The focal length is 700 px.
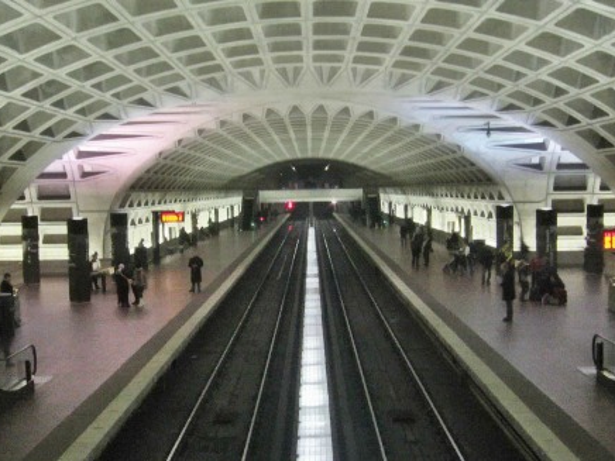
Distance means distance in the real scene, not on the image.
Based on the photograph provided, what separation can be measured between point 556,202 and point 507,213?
2038 millimetres

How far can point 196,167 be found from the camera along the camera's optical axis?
3645 centimetres

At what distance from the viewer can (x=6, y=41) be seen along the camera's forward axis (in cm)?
1107

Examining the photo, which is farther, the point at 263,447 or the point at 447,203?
the point at 447,203

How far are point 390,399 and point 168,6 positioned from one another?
7.58 m

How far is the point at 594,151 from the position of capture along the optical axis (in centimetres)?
1859

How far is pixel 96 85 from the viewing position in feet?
50.9

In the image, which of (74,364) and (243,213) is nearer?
(74,364)

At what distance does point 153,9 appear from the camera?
10917 mm

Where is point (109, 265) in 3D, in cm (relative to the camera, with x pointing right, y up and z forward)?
(-789, -140, 2776)

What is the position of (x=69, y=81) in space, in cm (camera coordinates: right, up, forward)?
(-481, 302, 1408)

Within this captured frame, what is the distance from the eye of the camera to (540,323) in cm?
1569

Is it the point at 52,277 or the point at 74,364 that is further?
the point at 52,277

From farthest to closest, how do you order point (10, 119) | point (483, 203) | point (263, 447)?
point (483, 203), point (10, 119), point (263, 447)

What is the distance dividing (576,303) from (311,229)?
5716 centimetres

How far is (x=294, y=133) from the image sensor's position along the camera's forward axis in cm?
3249

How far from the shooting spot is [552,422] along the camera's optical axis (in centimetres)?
893

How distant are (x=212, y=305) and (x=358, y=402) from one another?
874 cm

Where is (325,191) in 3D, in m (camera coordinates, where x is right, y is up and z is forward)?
(1.82, 4.10, 72.66)

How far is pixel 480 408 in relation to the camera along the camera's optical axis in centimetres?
1121

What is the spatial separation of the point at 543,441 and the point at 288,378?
22.1 feet

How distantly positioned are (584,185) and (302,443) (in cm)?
2087

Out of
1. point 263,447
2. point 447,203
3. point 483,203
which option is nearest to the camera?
point 263,447
